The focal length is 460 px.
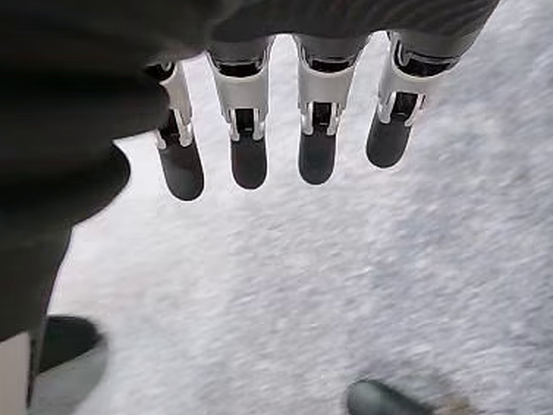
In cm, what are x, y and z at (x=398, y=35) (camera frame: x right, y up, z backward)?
(3.0, 4.2, -12.3)

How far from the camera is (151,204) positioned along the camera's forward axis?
0.766 meters

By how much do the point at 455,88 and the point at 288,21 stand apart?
2.208 feet

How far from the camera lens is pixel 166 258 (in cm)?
72.0

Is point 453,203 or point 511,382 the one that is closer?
point 511,382

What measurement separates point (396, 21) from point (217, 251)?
619 millimetres

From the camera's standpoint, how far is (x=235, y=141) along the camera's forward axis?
0.558 feet

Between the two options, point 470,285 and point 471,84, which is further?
point 471,84

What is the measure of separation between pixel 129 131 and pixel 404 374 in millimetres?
575

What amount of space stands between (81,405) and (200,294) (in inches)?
9.67

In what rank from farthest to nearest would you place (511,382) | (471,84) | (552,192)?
(471,84), (552,192), (511,382)

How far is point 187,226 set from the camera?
732 mm

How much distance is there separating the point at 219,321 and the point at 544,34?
0.621m

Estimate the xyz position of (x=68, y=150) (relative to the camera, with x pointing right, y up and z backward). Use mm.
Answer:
(-24, 6, -55)

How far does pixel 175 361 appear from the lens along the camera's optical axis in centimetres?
65.2

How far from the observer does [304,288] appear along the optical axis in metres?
0.644

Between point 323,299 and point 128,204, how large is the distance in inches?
14.44

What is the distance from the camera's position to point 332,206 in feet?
2.244

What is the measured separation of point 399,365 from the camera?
0.570m

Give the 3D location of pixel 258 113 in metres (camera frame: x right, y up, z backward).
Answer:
(-0.006, 0.030, -0.160)

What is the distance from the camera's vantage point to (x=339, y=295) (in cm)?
62.7

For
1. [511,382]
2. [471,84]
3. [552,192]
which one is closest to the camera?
[511,382]

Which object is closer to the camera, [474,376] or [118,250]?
[474,376]
